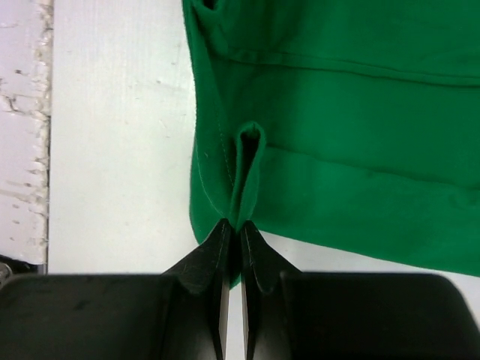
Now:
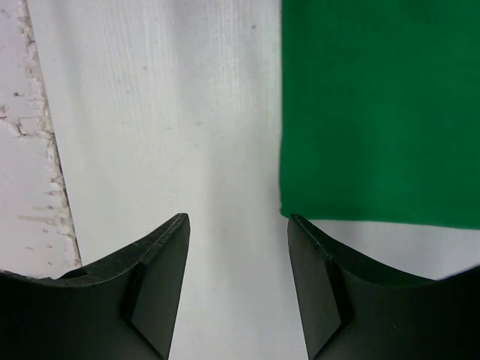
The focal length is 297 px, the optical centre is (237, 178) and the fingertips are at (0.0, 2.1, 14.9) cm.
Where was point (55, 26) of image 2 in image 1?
[78, 22]
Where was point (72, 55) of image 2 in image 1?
[89, 52]
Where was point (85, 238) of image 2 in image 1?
[58, 219]
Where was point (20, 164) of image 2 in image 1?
[4, 138]
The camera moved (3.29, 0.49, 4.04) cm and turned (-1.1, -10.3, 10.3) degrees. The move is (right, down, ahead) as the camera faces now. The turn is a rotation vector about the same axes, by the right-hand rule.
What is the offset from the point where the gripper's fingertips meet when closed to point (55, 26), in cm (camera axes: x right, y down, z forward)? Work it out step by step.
Match in image 1: (78, 22)
Lens distortion: small
Corrected for the turn = (78, 22) rotated by (1.1, 10.3, -10.3) degrees = (117, 52)
Disparity in x = 117 - 55 = 62 px
Pixels from centre = 117 - 237 = -120 px
Depth = (focal length * move right - pixels from centre * move ahead) / disparity = (297 * 3.29 - (-120) * 4.04) / 62 = (977.13 - (-484.8)) / 62 = 1461.93 / 62 = 23.6 cm
Right of the camera ≈ -14.8 cm
Down from the camera ≈ -12.3 cm
From the fingertips = (right, down, depth) - fingertips = (-14.8, -12.3, 23.6) - (0.0, 2.1, 14.9) = (-14.8, -14.4, 8.7) cm
Would closing now pinch that exact spot? no
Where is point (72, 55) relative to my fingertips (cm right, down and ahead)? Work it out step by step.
Match in image 1: (89, 52)
Lens distortion: small
Corrected for the turn = (89, 52) rotated by (1.1, 10.3, -10.3) degrees = (131, 77)
Disparity in x = 131 - 72 = 59 px
Pixels from centre = 131 - 237 = -106 px
Depth = (focal length * move right - pixels from centre * move ahead) / disparity = (297 * 3.29 - (-106) * 4.04) / 59 = (977.13 - (-428.24)) / 59 = 1405.37 / 59 = 23.8 cm
Right of the camera ≈ -13.5 cm
Down from the camera ≈ -10.0 cm
From the fingertips = (right, down, depth) - fingertips = (-13.5, -10.0, 23.8) - (0.0, 2.1, 14.9) = (-13.5, -12.1, 8.9) cm
Would closing now pinch that exact spot? no
